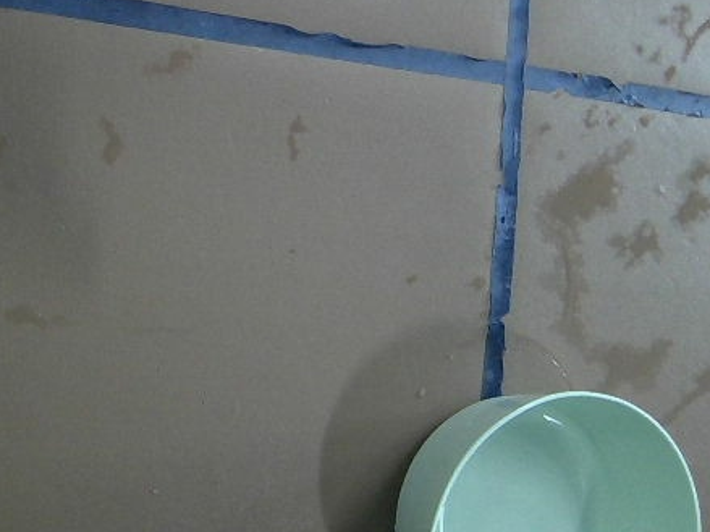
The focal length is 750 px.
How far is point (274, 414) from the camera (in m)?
0.286
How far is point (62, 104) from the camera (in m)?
0.263
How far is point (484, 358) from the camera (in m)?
0.313
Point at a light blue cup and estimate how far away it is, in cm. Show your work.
Pixel: (549, 506)
Opposite edges: (398, 507), (697, 507)
Size in the image = 697 - 398 = 299 px
True size ≈ 11.6 cm
Distance from the camera = focal length · true size / size in the image = 750 · 11.6 / 299 = 29.1 cm
